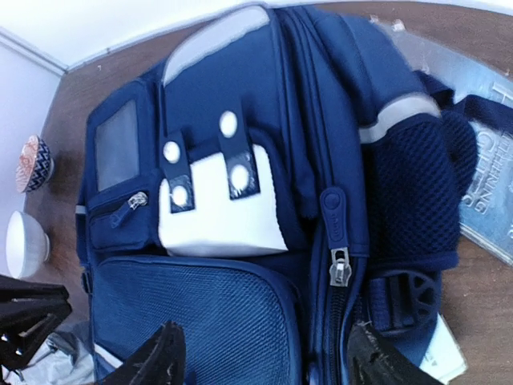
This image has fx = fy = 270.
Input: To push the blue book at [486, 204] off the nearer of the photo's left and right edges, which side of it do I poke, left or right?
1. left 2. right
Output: 1
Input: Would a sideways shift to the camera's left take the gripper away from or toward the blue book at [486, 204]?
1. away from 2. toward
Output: 1
